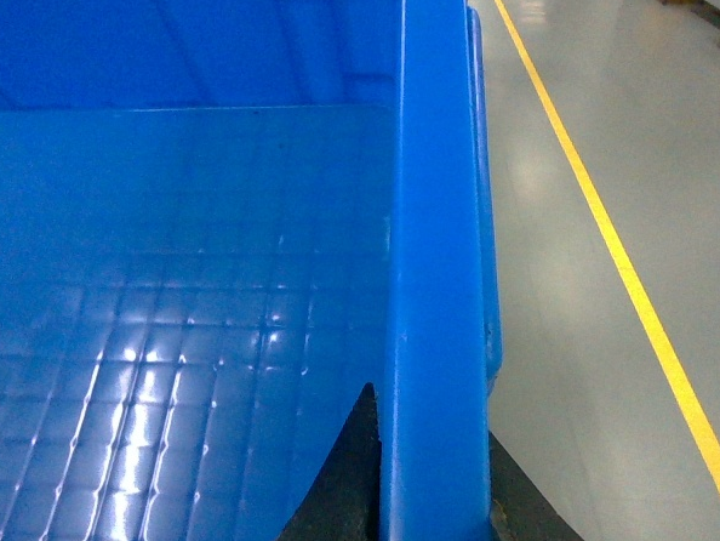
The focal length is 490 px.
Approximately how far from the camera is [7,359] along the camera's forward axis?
0.257 m

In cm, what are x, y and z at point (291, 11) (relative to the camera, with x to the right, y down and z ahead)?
(-3.5, -13.1, 24.8)

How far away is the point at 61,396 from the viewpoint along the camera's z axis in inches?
9.73

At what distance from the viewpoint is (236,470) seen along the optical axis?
22.3cm

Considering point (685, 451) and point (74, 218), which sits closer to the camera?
point (74, 218)

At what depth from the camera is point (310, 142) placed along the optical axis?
0.985ft

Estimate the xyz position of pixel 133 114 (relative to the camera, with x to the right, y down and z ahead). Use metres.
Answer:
(-0.148, -0.102, 0.320)

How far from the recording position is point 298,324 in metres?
0.253

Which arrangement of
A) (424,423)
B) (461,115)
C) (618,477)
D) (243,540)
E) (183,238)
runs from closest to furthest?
(424,423) < (461,115) < (243,540) < (183,238) < (618,477)

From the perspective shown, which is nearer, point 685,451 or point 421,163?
point 421,163

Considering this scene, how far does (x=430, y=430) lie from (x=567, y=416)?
132.9cm

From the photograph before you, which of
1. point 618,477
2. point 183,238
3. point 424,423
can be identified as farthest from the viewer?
point 618,477

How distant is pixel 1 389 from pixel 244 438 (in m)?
0.133

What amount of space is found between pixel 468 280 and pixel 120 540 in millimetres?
216

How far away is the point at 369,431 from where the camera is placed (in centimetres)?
7.6

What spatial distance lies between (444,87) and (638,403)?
145.0cm

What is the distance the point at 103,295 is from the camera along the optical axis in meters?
0.271

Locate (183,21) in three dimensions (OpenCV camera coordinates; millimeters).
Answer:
(-93, -132, 260)

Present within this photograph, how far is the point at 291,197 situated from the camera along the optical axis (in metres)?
0.286

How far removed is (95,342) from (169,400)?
5.6cm

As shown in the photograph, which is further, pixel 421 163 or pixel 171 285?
pixel 171 285

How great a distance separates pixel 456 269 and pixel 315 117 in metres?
0.251

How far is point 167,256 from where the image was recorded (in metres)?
0.278
